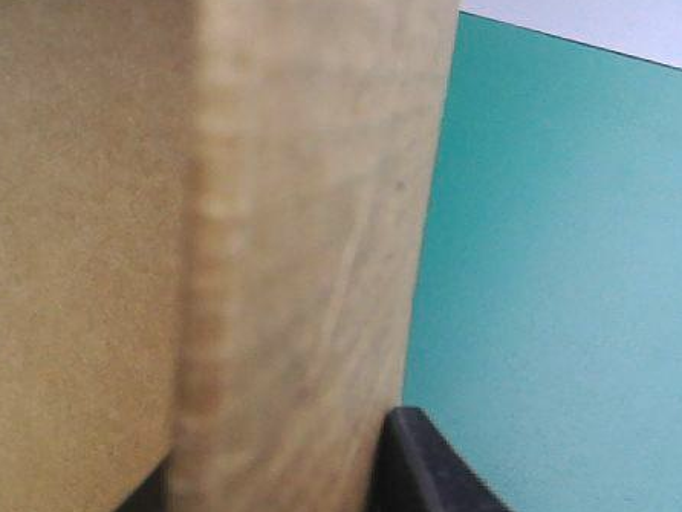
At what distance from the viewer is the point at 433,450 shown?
0.103 m

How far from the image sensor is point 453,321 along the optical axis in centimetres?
45.7

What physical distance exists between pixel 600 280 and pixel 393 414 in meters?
0.366

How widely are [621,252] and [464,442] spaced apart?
14.7cm

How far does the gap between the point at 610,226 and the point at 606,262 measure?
2.4 cm

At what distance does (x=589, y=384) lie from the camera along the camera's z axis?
0.425m

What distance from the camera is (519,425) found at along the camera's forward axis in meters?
0.423

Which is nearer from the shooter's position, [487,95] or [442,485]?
[442,485]

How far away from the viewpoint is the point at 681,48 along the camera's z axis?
510 mm

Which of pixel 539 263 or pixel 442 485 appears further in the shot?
pixel 539 263

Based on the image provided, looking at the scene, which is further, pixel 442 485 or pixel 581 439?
pixel 581 439

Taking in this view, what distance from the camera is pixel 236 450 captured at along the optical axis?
69mm

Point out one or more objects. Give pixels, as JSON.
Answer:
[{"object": "upright brown side wall", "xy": [306, 237]}]

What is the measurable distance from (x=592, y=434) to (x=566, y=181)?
161 mm

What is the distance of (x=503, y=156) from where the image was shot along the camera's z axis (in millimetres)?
503

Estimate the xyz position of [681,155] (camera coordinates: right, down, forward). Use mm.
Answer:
(208, -62, 478)

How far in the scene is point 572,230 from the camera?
0.469 m

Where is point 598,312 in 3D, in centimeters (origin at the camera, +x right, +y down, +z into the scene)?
(14.7, 3.3, 44.3)
